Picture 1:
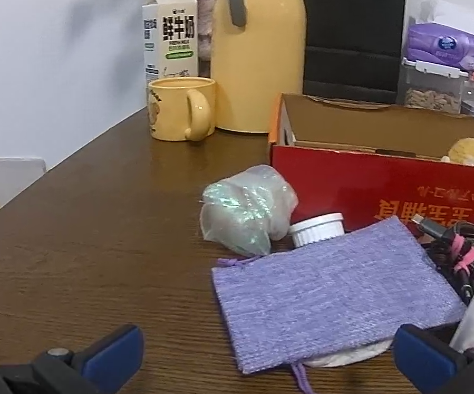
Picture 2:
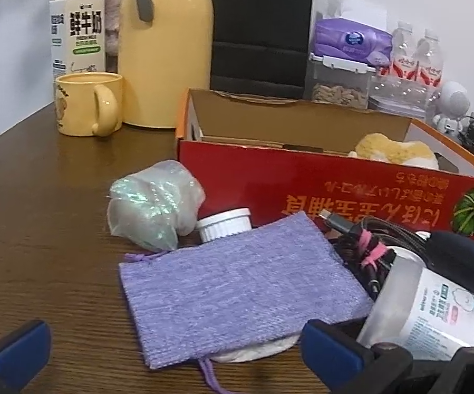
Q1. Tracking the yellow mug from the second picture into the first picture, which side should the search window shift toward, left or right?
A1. right

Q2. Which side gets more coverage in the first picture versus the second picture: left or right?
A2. left

